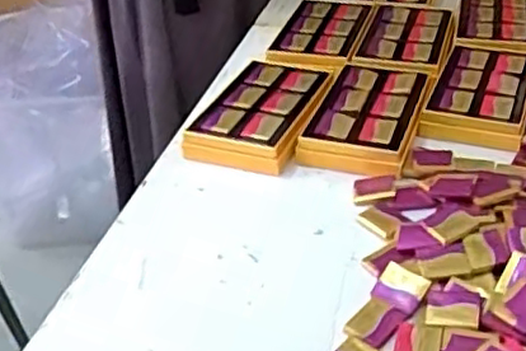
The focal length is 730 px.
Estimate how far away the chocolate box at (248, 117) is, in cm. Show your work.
Endpoints: (184, 155), (331, 75)
True size ≈ 17.7 cm
Apparent size = √((331 - 184)² + (155 - 75)²) = 167 px
Distance from the camera = focal length × true size / apparent size = 730 × 17.7 / 167 = 77.4 cm
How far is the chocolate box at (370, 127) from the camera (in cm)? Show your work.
Endpoints: (308, 121), (414, 140)
True size ≈ 11.2 cm
Apparent size = √((414 - 308)² + (140 - 121)²) = 108 px
Distance from the camera = focal length × true size / apparent size = 730 × 11.2 / 108 = 75.7 cm
